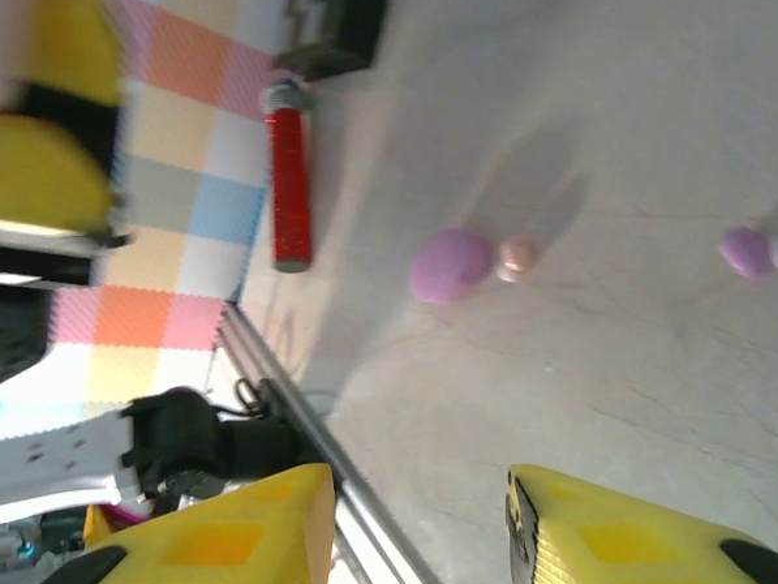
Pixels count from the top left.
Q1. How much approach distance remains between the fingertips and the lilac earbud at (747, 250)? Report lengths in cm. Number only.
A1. 12.0

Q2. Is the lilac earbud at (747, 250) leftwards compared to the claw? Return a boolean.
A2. False

